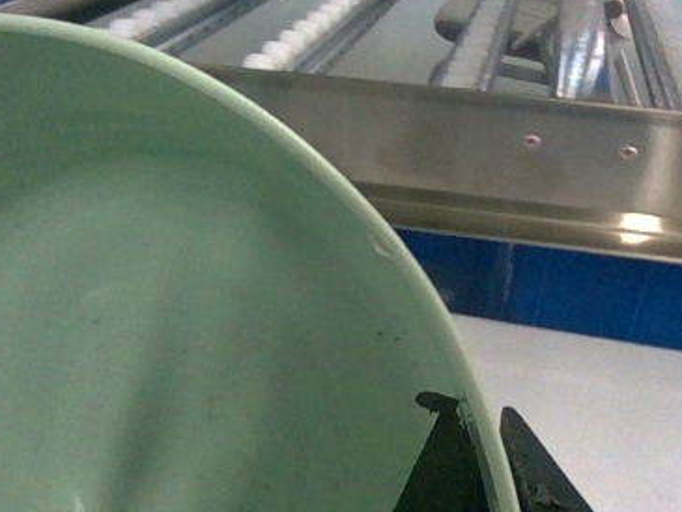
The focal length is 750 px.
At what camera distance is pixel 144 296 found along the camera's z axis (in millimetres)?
124

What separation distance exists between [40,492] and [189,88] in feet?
0.312

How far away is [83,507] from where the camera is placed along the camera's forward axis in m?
0.134

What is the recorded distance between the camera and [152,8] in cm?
72.2

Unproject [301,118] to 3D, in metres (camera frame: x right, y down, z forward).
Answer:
(-0.024, -0.089, 0.487)

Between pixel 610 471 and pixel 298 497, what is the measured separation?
387 mm

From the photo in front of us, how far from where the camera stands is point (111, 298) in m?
0.126

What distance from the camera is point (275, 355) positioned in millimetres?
117

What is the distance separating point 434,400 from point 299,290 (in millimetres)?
25

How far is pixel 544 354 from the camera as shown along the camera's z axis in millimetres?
528

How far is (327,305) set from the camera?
102 mm

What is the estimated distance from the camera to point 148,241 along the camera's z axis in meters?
0.119

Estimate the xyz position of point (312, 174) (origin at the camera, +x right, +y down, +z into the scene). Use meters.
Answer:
(-0.003, -0.008, 0.078)

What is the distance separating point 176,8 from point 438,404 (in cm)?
72.2

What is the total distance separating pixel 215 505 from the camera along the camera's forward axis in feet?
0.414

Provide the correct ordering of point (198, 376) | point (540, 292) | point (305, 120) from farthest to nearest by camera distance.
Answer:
point (540, 292)
point (305, 120)
point (198, 376)

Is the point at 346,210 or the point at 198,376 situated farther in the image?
the point at 198,376

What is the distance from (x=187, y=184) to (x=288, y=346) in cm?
2.9

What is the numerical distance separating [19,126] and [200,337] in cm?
4.3

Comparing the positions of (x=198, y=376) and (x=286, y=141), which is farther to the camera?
(x=198, y=376)

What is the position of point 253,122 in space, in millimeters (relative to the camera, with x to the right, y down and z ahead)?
(-8, -13, 72)

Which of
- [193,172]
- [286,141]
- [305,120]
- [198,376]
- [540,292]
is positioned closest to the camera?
[286,141]
